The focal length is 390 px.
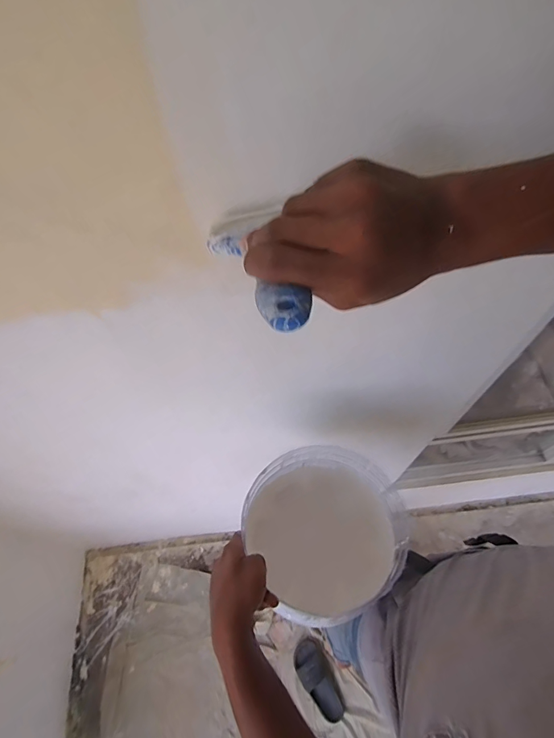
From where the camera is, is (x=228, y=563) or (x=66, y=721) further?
(x=66, y=721)

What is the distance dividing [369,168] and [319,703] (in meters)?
2.010

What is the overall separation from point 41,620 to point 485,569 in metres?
1.802

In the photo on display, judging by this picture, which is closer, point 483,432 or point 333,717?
point 483,432

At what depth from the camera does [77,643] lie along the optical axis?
5.689 feet

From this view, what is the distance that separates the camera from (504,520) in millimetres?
1994

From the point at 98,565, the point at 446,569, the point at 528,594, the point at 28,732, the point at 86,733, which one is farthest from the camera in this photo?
the point at 98,565

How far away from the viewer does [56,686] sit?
156.0 centimetres

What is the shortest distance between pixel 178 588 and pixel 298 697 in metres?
0.681

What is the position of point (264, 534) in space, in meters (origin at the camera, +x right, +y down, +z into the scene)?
(-0.024, 0.322, 0.760)

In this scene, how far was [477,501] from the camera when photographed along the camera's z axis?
6.570 ft

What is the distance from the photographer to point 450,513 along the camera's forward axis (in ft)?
6.467

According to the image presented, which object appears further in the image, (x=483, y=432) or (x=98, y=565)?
(x=98, y=565)

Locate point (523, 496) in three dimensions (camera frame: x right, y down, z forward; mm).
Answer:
(1268, 658, 2008)

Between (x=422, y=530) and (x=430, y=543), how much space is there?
0.218ft

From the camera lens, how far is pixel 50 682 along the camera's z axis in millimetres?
1532

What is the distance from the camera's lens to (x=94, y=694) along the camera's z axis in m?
1.620

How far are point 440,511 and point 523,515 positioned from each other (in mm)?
434

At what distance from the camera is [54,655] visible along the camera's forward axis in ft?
5.208

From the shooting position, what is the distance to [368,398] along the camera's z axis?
1.010m

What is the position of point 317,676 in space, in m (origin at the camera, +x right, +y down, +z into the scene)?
(0.170, 1.290, 1.632)

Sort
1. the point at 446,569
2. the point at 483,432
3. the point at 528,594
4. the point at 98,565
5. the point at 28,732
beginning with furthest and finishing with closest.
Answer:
1. the point at 98,565
2. the point at 28,732
3. the point at 483,432
4. the point at 446,569
5. the point at 528,594

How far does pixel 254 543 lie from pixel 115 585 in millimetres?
1509
